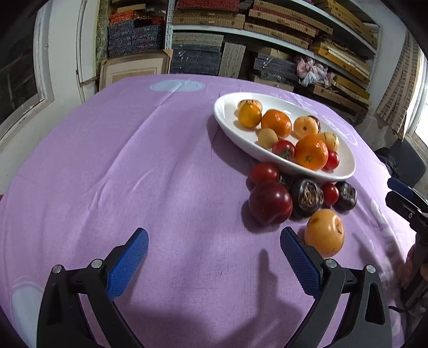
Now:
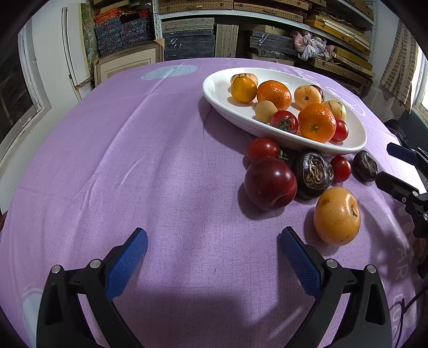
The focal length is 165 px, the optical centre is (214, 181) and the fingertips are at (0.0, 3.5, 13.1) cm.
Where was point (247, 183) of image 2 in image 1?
[252, 202]
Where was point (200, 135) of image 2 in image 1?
[208, 153]
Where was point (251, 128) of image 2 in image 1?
[256, 154]
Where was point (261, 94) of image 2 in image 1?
[265, 122]
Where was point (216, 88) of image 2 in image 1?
[224, 111]
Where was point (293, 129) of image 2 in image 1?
[292, 158]
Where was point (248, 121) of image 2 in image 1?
[253, 147]
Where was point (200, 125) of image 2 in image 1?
[208, 144]
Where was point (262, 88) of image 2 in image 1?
[266, 117]
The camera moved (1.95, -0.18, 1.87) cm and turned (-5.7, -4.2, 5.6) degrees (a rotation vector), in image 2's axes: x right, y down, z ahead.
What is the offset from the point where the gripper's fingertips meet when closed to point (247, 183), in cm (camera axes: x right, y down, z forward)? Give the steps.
Same point in image 1: (252, 202)
Lens distortion: small
Corrected for the turn = (252, 202) rotated by (5.7, 4.2, -5.6) degrees = (266, 181)
Shift in x = 266 - 247 = 19 px
Pixels from centre = 266 - 214 = 52 px
Depth = (focal length · move right - pixels from centre · move ahead) / shift = (165 · 1.95 - 52 · 1.87) / 19 = (321.75 - 97.24) / 19 = 224.51 / 19 = 11.8 cm
Right of the camera = (x - centre x) · depth / focal length = (247 - 214) · 11.8 / 165 = 2.4 cm
Down from the camera = (y - centre y) · depth / focal length = (183 - 181) · 11.8 / 165 = 0.1 cm
Offset = (right, down, depth) - fingertips = (2.4, 0.1, 11.8) - (0.0, 3.5, 13.1) = (2.4, -3.4, -1.3) cm
Would the fingertips close on that exact spot? no
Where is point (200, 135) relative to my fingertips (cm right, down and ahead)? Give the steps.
Same point in image 1: (208, 153)
Lens distortion: small
Corrected for the turn = (208, 153) rotated by (5.7, 4.2, -5.6) degrees = (217, 136)
Shift in x = 217 - 200 = 17 px
Pixels from centre = 217 - 214 = 3 px
Depth = (focal length · move right - pixels from centre · move ahead) / shift = (165 · 1.95 - 3 · 1.87) / 17 = (321.75 - 5.61) / 17 = 316.14 / 17 = 18.6 cm
Right of the camera ≈ -1.7 cm
Down from the camera ≈ -5.4 cm
Offset = (right, down, depth) - fingertips = (-1.7, -5.4, 18.6) - (0.0, 3.5, 13.1) = (-1.7, -8.9, 5.5) cm
Would the fingertips close on that exact spot? no
